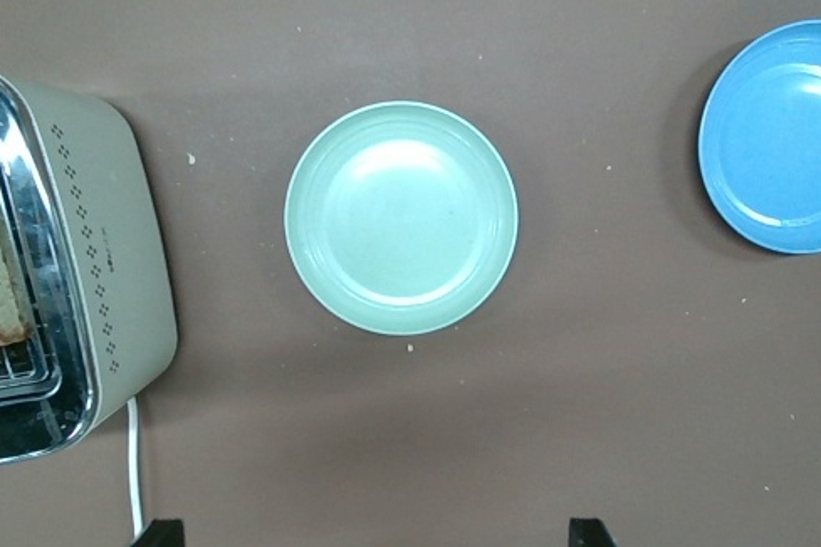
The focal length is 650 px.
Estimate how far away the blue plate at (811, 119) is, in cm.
55.2
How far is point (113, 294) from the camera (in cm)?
45.0
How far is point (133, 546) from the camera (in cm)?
13.6
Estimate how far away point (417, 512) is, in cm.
62.2
